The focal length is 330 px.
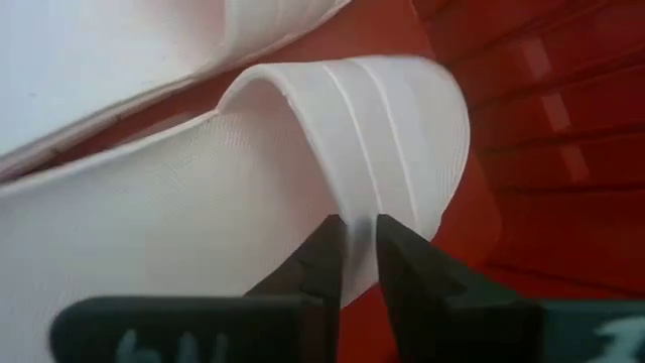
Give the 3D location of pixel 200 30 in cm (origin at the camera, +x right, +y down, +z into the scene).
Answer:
(-4.8, -5.9, 12.8)

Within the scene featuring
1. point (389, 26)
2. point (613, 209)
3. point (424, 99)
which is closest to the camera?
point (424, 99)

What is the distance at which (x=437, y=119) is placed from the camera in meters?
0.15

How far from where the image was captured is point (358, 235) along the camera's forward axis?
0.346ft

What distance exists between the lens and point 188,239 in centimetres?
13.2

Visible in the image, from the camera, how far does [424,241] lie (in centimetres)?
8.2

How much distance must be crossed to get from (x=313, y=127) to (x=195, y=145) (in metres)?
0.06

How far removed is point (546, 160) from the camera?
0.19m

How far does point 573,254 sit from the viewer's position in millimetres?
186

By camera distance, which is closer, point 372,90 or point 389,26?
point 372,90

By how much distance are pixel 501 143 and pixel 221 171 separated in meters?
0.17

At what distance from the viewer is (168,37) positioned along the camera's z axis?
0.404 feet

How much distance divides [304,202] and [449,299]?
99 millimetres

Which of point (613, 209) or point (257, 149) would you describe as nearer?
point (257, 149)

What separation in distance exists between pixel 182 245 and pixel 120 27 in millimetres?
84

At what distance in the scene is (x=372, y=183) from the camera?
0.11 meters

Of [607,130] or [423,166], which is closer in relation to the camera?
[423,166]

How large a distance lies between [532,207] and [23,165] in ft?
0.85

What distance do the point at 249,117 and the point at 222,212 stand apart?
42 millimetres

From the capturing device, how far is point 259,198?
0.14 metres

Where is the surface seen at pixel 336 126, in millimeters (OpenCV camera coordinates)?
(5, -18, 109)

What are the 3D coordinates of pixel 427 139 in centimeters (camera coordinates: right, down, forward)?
(4.5, -1.8, 13.8)

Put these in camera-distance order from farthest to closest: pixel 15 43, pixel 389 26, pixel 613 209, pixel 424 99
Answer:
pixel 389 26 → pixel 613 209 → pixel 424 99 → pixel 15 43
